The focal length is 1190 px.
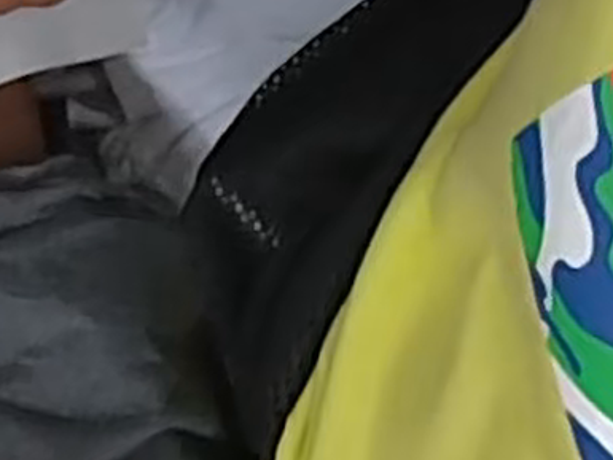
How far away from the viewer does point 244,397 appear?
1.208 feet

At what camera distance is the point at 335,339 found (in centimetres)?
34.0

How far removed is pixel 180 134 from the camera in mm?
666

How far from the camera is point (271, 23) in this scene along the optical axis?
67.7 cm

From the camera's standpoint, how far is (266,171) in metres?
0.40

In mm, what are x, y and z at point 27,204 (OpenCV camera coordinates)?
(-109, -10, 457)

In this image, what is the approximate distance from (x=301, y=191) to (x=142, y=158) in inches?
11.95

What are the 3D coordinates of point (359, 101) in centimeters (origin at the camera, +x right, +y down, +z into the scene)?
(1.6, -4.2, 39.5)

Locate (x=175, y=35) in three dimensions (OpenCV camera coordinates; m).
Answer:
(-0.074, -0.110, 0.667)

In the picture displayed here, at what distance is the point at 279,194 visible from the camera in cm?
39.0

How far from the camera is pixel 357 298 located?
0.34 m

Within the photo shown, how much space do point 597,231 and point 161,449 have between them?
27.2 centimetres

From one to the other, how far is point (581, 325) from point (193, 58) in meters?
0.48

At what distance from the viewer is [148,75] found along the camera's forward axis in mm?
665

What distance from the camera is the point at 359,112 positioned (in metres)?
0.39
